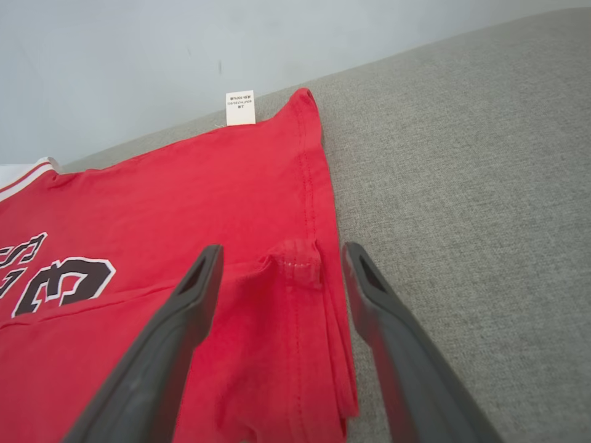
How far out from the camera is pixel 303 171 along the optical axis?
0.192m

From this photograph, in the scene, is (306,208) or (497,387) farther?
(306,208)

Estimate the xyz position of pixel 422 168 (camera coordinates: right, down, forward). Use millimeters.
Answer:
(74, -31, 176)

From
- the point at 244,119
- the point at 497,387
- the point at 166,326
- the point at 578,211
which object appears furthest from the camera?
the point at 244,119

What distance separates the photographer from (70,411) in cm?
13.2

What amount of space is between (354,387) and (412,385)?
6.1 centimetres

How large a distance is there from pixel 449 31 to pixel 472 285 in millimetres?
428

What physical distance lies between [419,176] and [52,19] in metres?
0.511

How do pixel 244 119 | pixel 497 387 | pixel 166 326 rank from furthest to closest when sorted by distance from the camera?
pixel 244 119, pixel 497 387, pixel 166 326

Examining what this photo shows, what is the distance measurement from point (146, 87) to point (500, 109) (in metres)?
0.465

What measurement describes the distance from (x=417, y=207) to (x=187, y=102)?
436 millimetres

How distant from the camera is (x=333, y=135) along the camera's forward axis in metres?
0.218

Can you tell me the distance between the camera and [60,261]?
202 millimetres

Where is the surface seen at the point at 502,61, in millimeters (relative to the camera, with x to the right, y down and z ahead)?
(165, -128, 236)

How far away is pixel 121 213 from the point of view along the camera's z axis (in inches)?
8.81

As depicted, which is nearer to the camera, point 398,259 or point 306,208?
point 398,259

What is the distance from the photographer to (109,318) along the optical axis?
0.159m

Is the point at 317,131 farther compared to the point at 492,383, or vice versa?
the point at 317,131

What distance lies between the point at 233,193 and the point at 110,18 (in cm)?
37.1

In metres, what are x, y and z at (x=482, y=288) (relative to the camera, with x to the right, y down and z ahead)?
(0.079, 0.029, 0.128)

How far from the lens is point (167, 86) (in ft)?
1.497

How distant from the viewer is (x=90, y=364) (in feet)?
0.472

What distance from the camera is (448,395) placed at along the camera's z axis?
0.187ft
